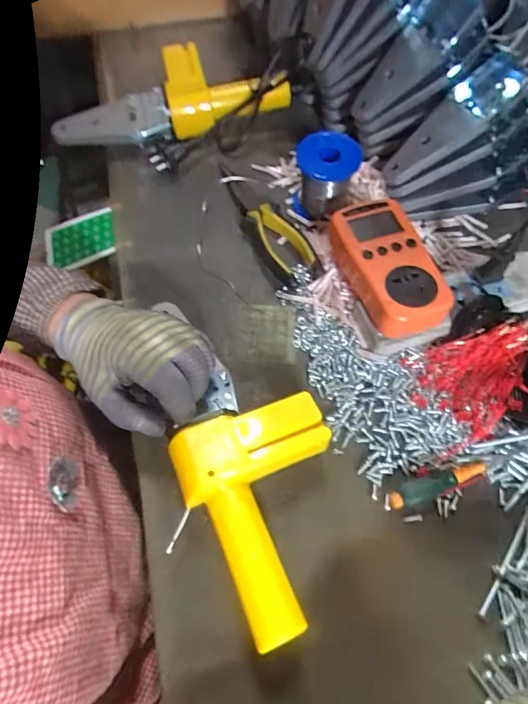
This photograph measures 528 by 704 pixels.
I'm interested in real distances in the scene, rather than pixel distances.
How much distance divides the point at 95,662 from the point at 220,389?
19.2 centimetres

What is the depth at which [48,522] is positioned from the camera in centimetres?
25.1

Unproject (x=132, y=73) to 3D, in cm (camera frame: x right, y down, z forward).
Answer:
(-17.1, -36.3, 54.3)

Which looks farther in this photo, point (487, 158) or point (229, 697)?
point (487, 158)

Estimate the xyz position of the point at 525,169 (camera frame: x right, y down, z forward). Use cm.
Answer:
(25.9, -18.0, 41.1)

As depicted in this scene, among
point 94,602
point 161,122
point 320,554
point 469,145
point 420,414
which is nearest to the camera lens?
point 94,602

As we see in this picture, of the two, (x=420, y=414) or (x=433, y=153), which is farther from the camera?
(x=433, y=153)

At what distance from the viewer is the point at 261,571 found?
0.852ft

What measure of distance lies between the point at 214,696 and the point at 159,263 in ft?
1.193

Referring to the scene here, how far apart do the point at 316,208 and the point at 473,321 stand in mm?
192

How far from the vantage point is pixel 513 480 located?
1.067ft

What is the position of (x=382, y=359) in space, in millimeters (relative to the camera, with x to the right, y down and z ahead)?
(103, 7, 363)

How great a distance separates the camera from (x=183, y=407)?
0.957ft

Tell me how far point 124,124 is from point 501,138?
1.323 ft

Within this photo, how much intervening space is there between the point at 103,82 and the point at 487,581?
2.279ft

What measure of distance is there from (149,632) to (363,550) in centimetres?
20.2

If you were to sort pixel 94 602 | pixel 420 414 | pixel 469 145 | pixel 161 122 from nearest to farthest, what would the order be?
pixel 94 602
pixel 420 414
pixel 469 145
pixel 161 122

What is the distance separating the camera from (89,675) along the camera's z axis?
246 millimetres

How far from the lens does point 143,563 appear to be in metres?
0.356

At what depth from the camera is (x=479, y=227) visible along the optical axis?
440 mm

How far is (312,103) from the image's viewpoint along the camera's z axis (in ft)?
1.747

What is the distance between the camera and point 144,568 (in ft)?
1.165

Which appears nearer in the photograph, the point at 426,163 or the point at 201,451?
the point at 201,451
